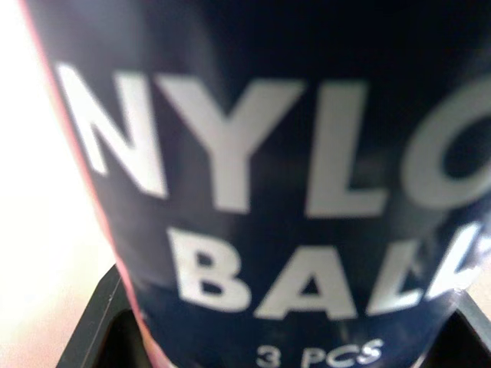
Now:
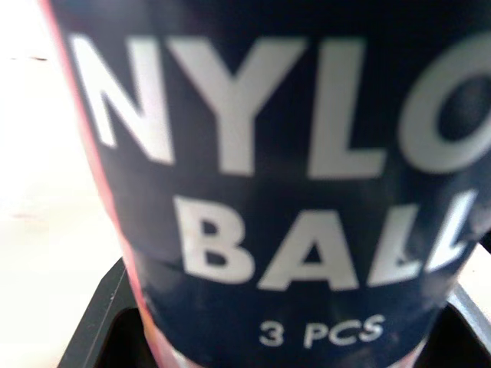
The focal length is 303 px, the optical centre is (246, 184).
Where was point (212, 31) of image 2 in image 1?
moved
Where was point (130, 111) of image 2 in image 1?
moved
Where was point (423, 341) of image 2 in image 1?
on the gripper
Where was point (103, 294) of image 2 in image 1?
on the gripper
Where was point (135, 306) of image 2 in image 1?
on the gripper
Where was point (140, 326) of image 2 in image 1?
on the gripper
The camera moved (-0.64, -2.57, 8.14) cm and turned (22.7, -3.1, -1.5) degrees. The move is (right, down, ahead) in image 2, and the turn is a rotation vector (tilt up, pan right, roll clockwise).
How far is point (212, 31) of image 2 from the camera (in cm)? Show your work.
Same point in image 1: it moved, so can't triangulate
Estimated depth ≈ 3.4 cm
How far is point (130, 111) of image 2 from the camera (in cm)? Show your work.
Same point in image 1: it moved, so can't triangulate
Estimated depth ≈ 4.2 cm
